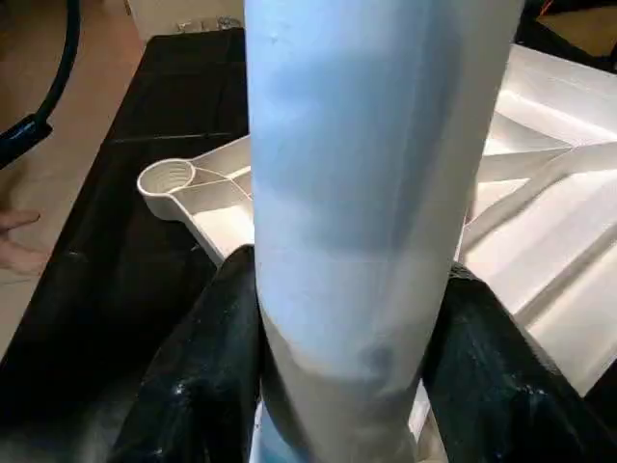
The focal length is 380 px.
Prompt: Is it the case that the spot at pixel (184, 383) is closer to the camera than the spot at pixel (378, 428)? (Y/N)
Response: Y

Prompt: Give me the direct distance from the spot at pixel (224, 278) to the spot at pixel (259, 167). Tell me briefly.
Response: My estimate is 2.8 centimeters.

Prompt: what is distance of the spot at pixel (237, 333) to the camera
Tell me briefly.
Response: It's 6.9 centimeters away.

